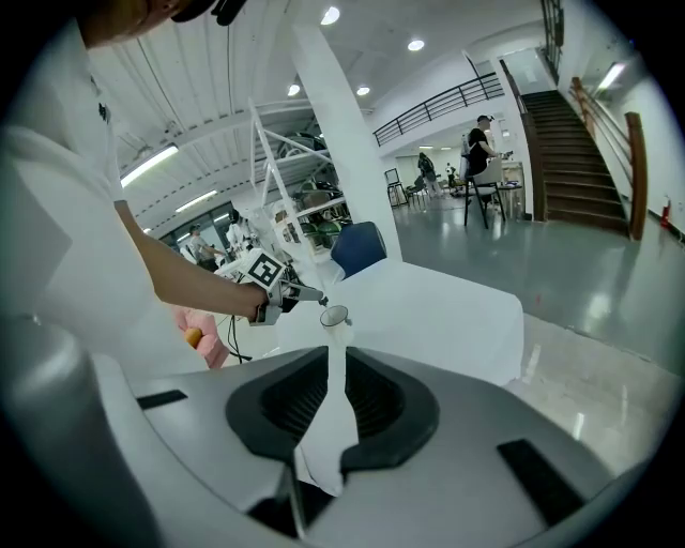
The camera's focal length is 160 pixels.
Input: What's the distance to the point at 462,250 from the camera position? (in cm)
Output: 148.4 cm
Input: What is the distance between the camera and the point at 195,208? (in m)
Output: 3.897 m
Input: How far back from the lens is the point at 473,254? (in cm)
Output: 135.3 cm
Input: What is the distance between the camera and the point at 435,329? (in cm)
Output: 37.9 cm
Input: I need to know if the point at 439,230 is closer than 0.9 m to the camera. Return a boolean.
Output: false
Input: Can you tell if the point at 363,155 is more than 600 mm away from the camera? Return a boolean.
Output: true
